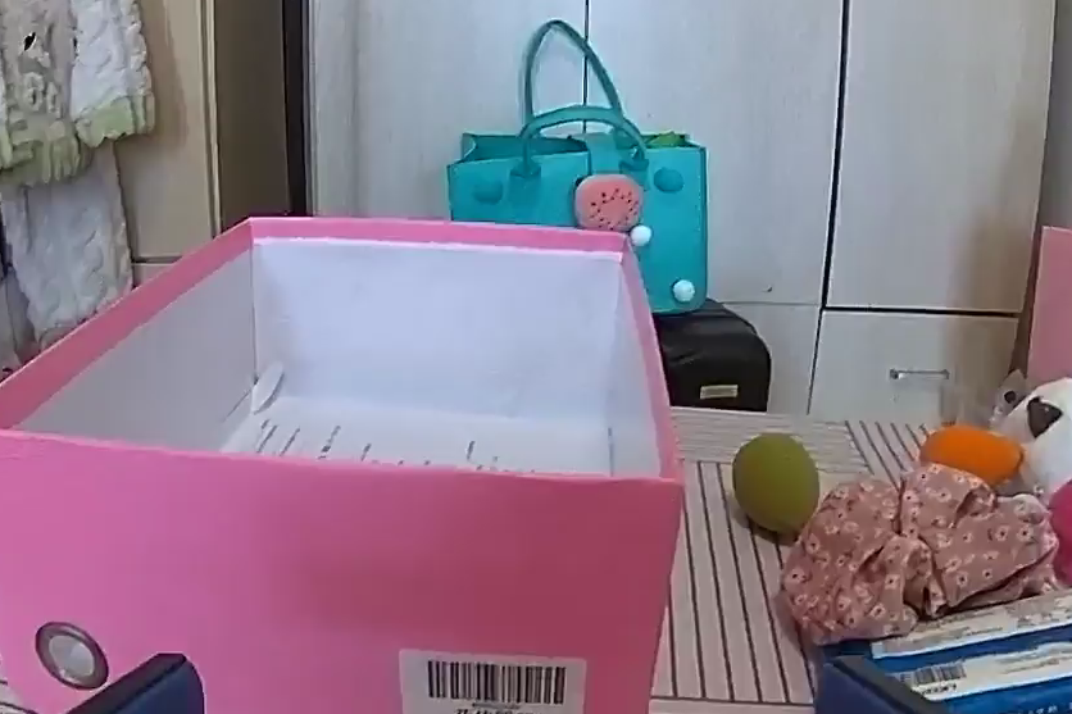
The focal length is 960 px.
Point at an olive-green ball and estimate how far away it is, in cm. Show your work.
Position in the image: (776, 481)
Endpoints: (754, 524), (796, 439)
Apparent span = sqrt((796 - 754)^2 + (524 - 439)^2) = 95 px
True span: about 4.2 cm
Distance = focal length * true span / apparent span = 960 * 4.2 / 95 = 42.4 cm
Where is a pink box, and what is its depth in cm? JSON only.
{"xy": [369, 469], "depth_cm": 22.5}
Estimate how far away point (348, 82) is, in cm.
111.0
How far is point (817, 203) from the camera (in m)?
1.192
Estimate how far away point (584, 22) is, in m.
1.091
